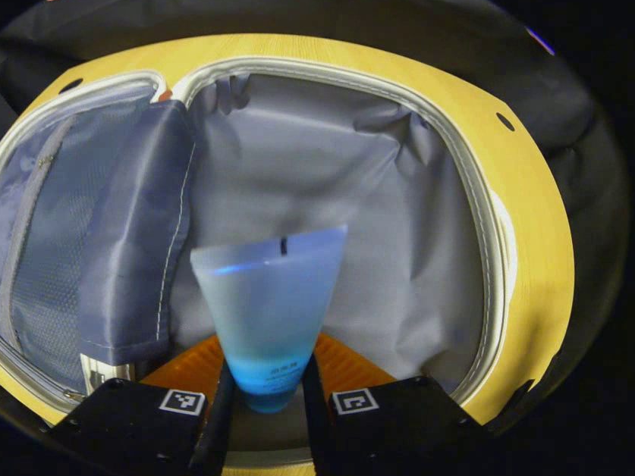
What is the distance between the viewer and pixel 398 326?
0.161 metres

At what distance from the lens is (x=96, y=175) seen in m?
0.101

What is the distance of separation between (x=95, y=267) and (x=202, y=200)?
0.092 meters

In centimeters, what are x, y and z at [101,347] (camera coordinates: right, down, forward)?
(-8.3, 5.3, 5.7)

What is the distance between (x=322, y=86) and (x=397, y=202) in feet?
0.404

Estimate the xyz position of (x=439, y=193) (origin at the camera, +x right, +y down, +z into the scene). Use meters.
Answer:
(0.097, -0.037, 0.168)

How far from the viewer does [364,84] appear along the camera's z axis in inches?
6.00

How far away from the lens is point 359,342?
0.498 feet

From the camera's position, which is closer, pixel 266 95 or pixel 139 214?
pixel 139 214

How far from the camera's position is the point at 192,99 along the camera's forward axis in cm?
12.2

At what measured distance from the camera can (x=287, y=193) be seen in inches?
6.65

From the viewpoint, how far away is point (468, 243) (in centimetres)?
14.7

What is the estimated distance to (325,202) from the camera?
0.176m

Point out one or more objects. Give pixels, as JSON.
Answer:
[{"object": "blue tube", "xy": [268, 310]}, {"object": "open suitcase", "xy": [495, 211]}]

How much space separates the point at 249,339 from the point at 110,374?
6.9 cm

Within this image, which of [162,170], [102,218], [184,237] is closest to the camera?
[102,218]

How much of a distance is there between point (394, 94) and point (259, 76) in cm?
11.1

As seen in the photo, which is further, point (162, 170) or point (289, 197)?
point (289, 197)
